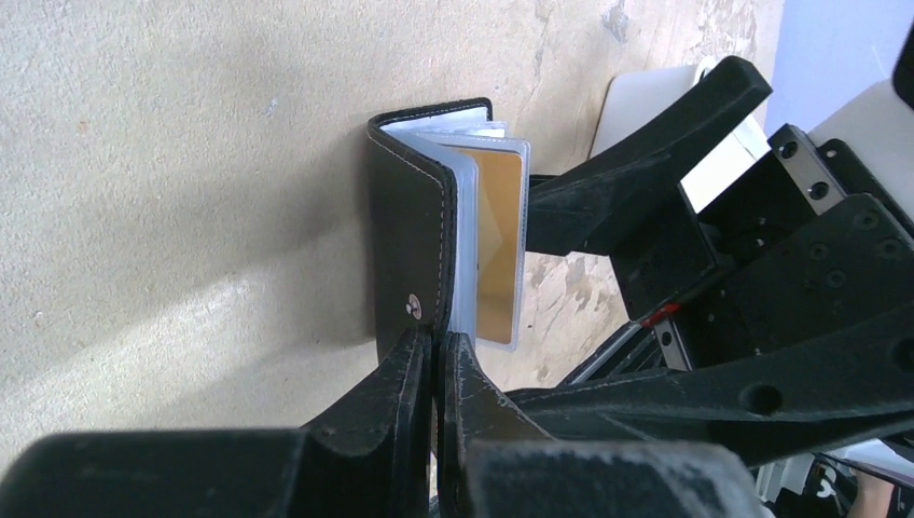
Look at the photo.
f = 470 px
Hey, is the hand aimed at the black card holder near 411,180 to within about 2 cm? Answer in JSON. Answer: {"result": false}
